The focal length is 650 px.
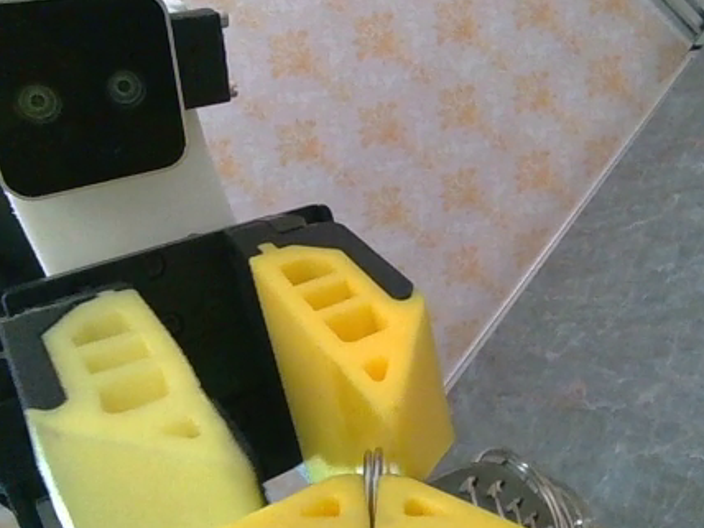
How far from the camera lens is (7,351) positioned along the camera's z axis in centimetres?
12.1

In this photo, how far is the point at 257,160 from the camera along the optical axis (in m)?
0.713

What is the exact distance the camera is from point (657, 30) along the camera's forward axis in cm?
75.4

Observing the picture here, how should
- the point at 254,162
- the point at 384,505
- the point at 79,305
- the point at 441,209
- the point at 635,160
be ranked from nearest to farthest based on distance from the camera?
the point at 384,505, the point at 79,305, the point at 635,160, the point at 254,162, the point at 441,209

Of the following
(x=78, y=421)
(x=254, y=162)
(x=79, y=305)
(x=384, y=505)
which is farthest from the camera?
(x=254, y=162)

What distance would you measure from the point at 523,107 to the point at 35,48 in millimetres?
688

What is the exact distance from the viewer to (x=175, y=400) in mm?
104

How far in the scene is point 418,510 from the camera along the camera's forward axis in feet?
0.266

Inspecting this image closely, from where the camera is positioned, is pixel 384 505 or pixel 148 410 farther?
pixel 148 410

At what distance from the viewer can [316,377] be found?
12.3cm

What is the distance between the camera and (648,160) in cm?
63.7

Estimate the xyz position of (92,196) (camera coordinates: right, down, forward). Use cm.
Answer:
(-6.3, -1.6, 15.9)

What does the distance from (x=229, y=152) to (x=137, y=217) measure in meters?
0.557

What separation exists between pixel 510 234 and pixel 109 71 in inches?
27.18

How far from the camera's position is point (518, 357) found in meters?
0.630

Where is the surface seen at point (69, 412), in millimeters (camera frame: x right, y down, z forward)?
(-44, 23, 103)

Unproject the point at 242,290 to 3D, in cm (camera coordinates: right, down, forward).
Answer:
(-2.7, 0.7, 16.2)

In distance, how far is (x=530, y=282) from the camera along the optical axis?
2.271 ft

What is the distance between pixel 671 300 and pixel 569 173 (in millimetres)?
312

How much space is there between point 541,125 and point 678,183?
0.217 meters

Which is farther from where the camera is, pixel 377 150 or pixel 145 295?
pixel 377 150

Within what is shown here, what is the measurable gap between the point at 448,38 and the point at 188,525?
70.0 cm
